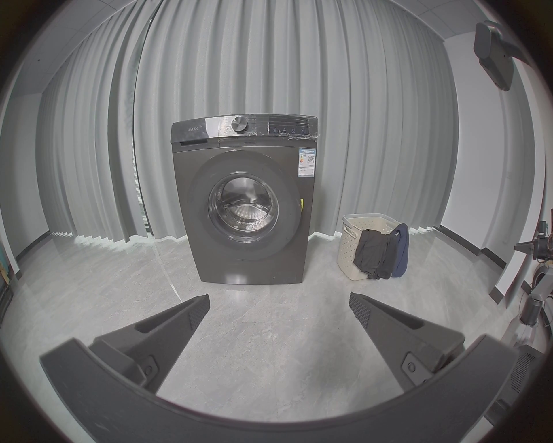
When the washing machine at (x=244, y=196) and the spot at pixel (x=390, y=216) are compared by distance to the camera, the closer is the washing machine at (x=244, y=196).
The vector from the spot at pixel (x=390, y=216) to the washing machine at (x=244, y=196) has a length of 1541mm.
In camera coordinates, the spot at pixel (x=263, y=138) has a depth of 515mm.
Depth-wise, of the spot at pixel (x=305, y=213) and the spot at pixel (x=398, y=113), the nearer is the spot at pixel (x=305, y=213).
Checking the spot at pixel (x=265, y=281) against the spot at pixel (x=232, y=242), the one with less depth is the spot at pixel (x=232, y=242).
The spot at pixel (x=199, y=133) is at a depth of 488mm.
